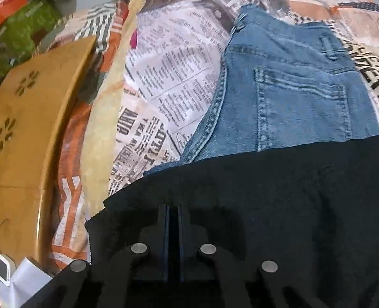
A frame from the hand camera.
How much is the distance from the spot at pixel 148,188 to the black pants near 285,210 in mm? -> 110 millimeters
Depth of the black pants near 285,210 from the viewer in mm? -> 140 millimeters
Compared with the spot at pixel 200,165, is the spot at pixel 59,202 farther from the camera? -> Yep
Give me the depth of the spot at pixel 317,263. Measure in mm. -> 118 millimeters
Tell me the distance from the viewpoint to the spot at pixel 125,62. Measure in mm. -> 210 millimeters
What depth would a depth sensor at the camera report for the spot at pixel 70,236 in mm? -> 219 millimeters
